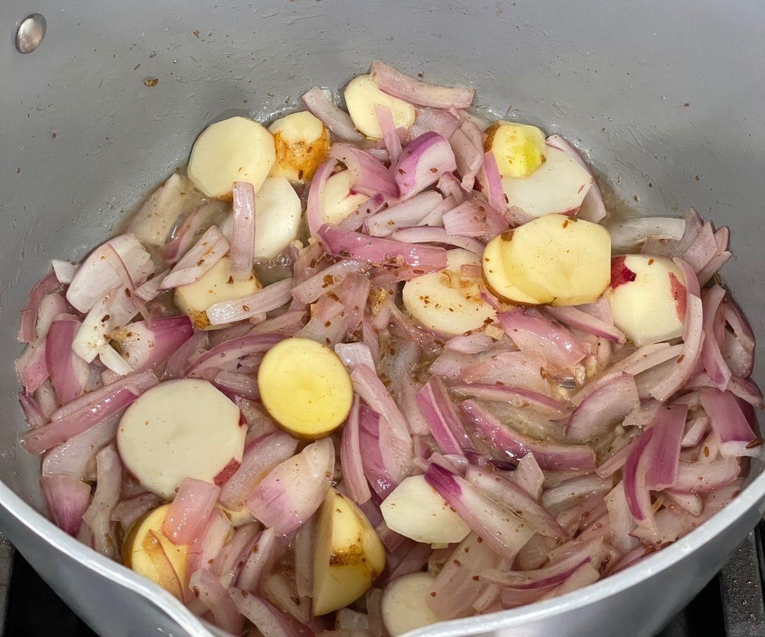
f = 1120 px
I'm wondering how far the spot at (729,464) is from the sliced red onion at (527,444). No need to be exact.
The distance from the sliced red onion at (527,444) to the spot at (729,464) is 0.07 meters.
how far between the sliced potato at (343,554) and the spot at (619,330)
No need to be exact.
Going straight from the sliced potato at (343,554) to the spot at (619,330) covers 0.14 meters.
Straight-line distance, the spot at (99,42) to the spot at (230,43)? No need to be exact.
In the real scene, the spot at (99,42) and the spot at (230,43) are separated by 0.06 meters, point to point.
